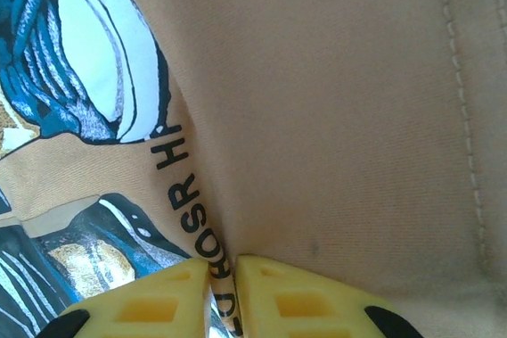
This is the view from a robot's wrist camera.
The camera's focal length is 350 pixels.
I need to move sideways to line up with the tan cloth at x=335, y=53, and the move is 0.02 m to the right.
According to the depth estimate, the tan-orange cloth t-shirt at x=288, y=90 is 0.07 m from the camera.
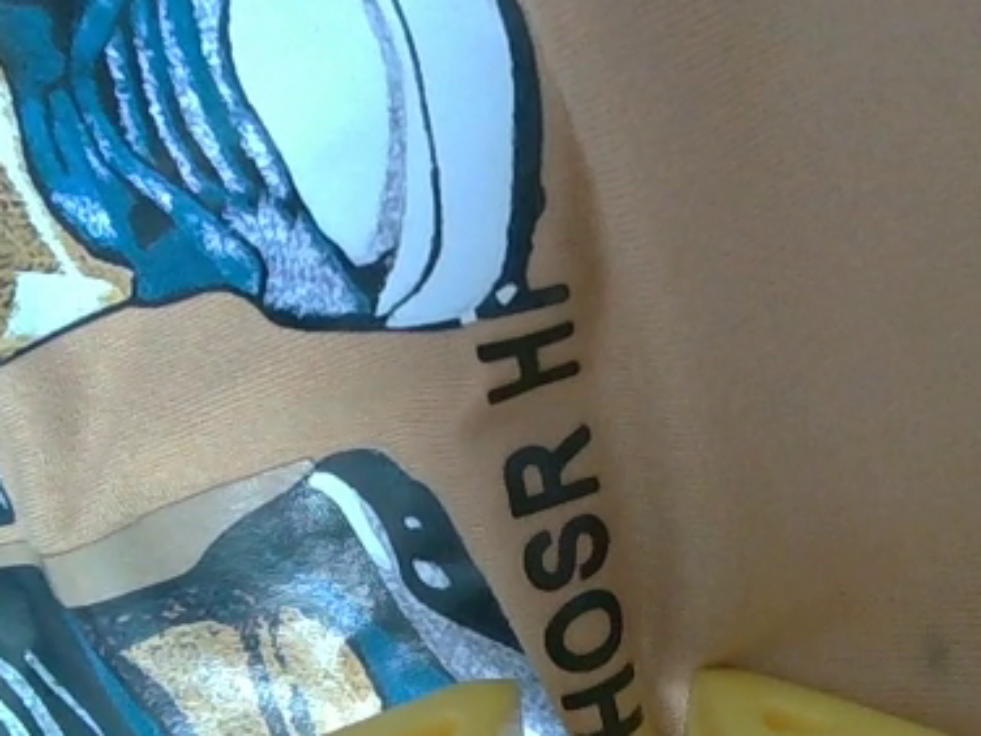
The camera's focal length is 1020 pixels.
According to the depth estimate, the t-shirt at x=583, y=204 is 0.08 m from the camera.
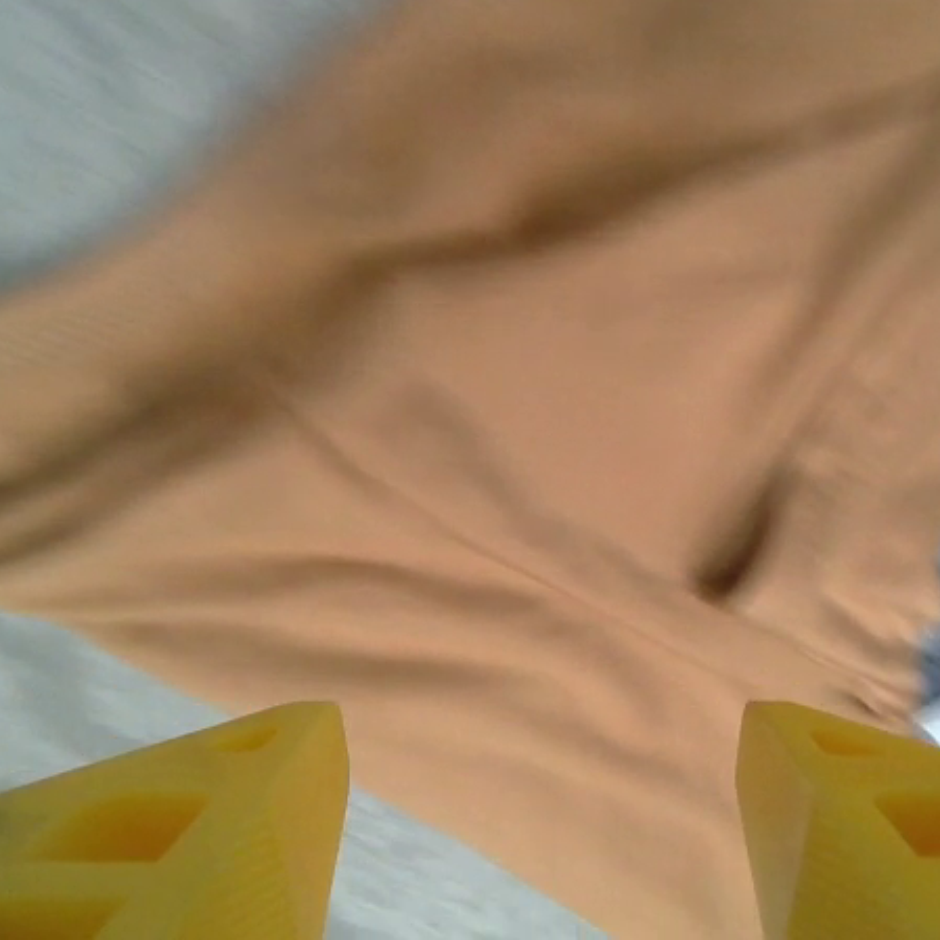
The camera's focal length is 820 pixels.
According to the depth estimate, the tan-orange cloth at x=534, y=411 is 0.17 m from the camera.
